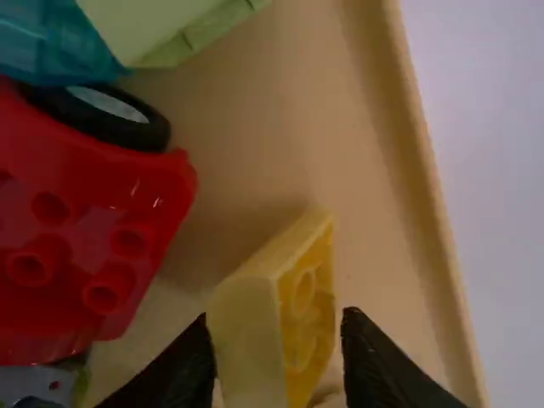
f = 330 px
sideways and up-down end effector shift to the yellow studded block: left by 0.2 cm; up by 2.5 cm
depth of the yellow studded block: 6.5 cm
